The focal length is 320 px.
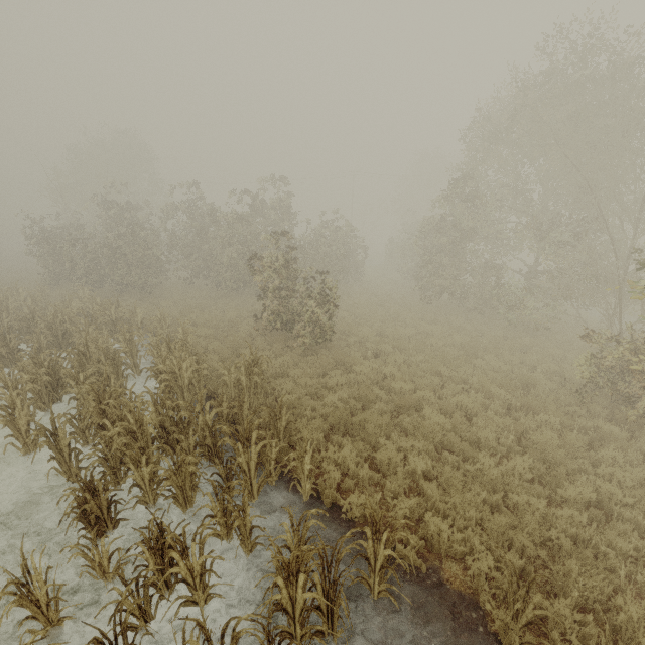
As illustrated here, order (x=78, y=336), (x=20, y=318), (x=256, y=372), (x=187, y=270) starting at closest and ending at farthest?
(x=256, y=372) → (x=78, y=336) → (x=20, y=318) → (x=187, y=270)

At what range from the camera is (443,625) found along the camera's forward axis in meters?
4.36

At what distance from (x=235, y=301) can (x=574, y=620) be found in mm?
18658

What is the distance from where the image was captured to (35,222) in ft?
72.5

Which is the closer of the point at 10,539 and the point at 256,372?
the point at 10,539

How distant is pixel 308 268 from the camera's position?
502 inches

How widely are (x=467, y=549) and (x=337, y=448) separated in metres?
2.84

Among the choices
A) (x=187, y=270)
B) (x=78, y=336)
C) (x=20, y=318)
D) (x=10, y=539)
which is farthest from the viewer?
(x=187, y=270)

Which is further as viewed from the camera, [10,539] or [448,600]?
[10,539]

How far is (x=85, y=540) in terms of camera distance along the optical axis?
5.65m

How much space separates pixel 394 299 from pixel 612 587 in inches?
722

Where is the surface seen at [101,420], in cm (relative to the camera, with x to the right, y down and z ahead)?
(-463, 206, 675)

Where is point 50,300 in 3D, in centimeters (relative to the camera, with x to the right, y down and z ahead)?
(-1600, -128, 1900)

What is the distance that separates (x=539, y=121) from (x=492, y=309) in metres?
8.98

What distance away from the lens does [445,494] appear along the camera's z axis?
5.91m

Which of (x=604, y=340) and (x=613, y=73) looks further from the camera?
(x=613, y=73)

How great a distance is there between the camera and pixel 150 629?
434 cm

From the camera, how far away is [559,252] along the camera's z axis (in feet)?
44.6

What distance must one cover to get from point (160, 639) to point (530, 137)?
21070mm

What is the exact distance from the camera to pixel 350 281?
26.6 meters

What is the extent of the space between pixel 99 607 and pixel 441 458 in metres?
6.60
